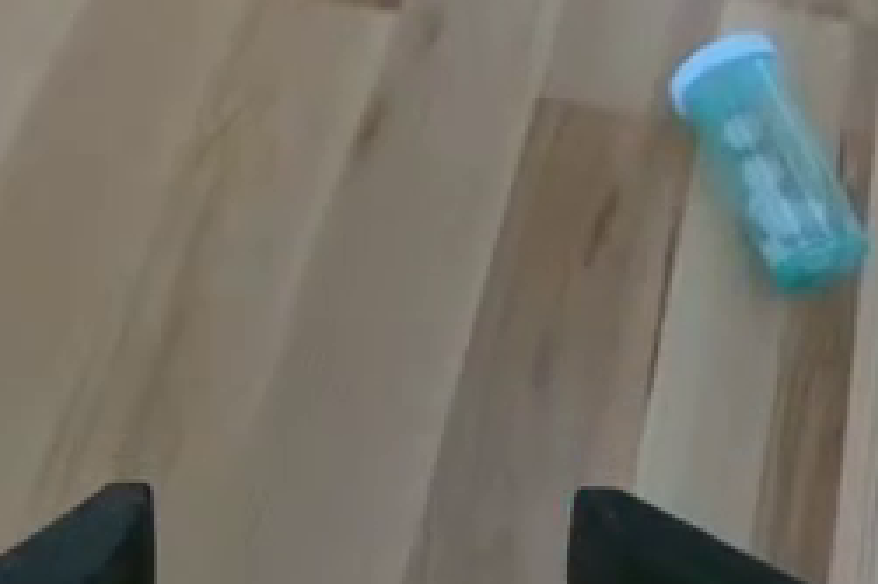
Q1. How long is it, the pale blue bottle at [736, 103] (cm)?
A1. 6.5 cm

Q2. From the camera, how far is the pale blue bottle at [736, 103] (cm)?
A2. 28.6 cm

